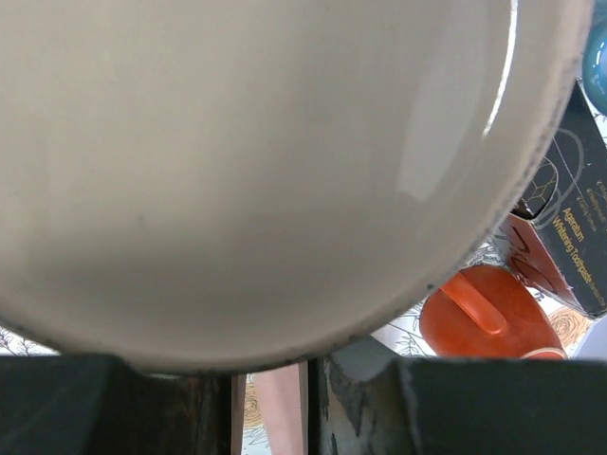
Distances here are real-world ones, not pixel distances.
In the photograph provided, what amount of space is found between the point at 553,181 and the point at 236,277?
140mm

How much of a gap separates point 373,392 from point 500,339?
0.634 feet

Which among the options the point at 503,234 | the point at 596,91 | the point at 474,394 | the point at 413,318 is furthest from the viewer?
the point at 413,318

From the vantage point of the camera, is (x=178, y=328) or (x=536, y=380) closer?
(x=536, y=380)

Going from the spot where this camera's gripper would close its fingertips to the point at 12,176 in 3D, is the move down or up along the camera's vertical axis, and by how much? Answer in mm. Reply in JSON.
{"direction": "up", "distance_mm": 30}

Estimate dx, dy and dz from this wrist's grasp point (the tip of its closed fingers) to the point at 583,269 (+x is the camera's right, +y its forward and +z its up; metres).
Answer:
(0.135, 0.040, 0.001)

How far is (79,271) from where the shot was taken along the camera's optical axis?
8.2 centimetres

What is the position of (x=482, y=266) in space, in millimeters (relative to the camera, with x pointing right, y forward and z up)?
(103, 243, -23)

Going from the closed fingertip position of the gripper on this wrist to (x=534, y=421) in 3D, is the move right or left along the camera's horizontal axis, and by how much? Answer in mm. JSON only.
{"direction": "right", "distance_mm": 29}

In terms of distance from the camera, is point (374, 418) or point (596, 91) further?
point (596, 91)

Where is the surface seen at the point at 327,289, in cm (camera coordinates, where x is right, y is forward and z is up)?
(0.5, 8.8, -1.3)

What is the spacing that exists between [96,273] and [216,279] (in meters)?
0.025

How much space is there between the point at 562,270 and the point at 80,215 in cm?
19.1

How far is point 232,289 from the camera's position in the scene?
3.39 inches

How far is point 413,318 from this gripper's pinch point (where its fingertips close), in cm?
13.4

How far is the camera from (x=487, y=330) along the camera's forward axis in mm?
213

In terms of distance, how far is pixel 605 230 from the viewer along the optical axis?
0.184 metres

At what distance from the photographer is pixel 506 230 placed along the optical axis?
0.202 meters

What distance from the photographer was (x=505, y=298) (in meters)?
0.225

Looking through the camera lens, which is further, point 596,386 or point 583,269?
point 583,269

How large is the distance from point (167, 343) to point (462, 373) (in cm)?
6.0

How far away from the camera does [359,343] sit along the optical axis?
8.3 cm

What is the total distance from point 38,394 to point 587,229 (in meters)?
0.206

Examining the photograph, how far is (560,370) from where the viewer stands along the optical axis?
3.4 centimetres

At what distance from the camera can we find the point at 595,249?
0.186 meters

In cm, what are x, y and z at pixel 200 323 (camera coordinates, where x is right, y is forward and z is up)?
(-2.2, 8.4, -2.0)

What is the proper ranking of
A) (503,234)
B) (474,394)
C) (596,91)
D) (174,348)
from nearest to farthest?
(474,394) < (174,348) < (596,91) < (503,234)
